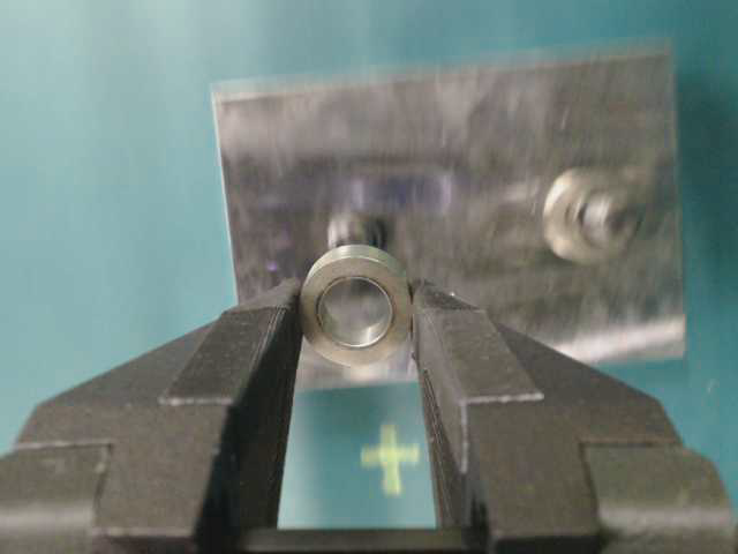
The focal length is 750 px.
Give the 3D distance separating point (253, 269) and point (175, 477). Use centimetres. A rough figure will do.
Around 17 cm.
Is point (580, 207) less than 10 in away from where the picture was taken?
Yes.
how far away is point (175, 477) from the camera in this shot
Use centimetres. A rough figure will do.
Around 8 cm.
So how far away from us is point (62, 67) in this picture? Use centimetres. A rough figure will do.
Around 27 cm.
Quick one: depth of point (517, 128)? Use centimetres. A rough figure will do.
Around 24 cm.
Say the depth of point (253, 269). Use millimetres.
Around 250 mm.
